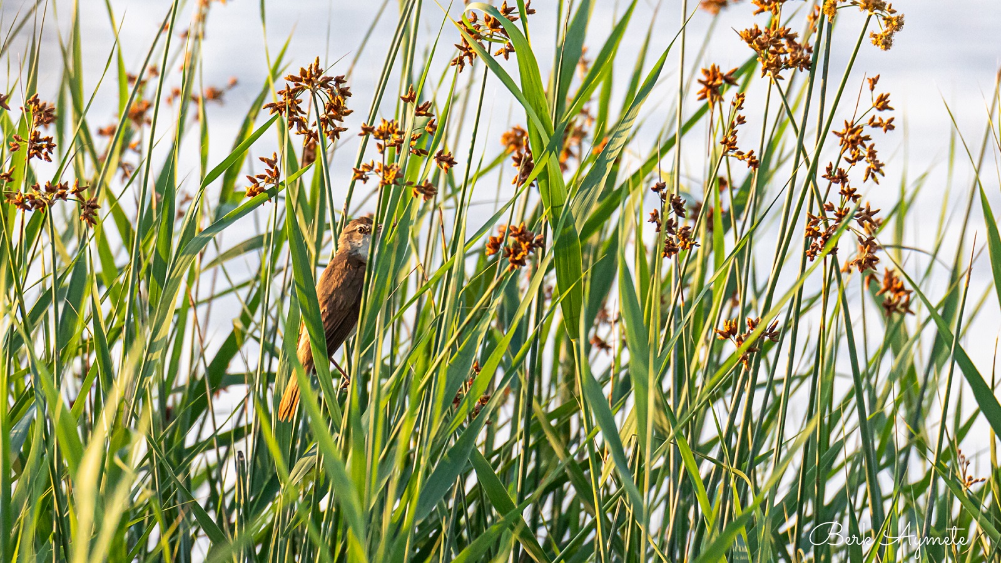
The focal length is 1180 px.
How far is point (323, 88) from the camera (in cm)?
67.1
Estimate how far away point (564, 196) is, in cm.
68.0
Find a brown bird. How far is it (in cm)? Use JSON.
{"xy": [335, 304], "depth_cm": 94.8}
